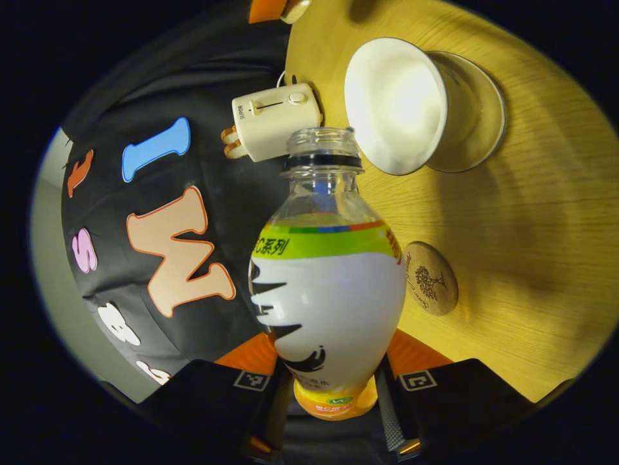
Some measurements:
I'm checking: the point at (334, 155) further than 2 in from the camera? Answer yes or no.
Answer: yes
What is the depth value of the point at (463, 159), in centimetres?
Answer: Looks like 9.7 cm.
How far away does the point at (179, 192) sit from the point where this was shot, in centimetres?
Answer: About 53.4 cm from the camera.
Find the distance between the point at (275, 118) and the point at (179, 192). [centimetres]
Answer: ~42.3 cm
